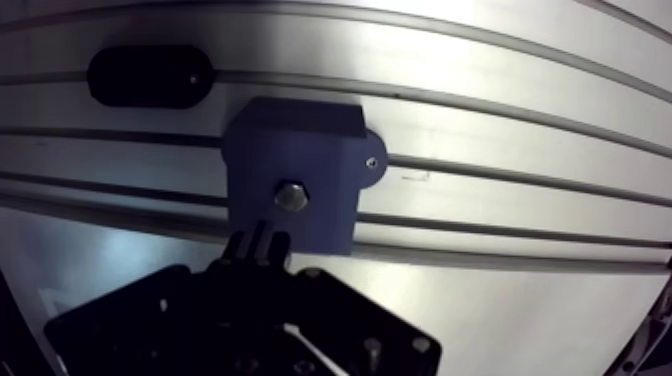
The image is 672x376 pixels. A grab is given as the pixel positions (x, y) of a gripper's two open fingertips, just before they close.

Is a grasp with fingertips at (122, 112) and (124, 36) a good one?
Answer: Yes

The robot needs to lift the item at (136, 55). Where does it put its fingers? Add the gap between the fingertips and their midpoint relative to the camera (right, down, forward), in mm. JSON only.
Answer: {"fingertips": [[146, 120], [150, 27]], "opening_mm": 70, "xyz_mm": [-133, -89, 243]}

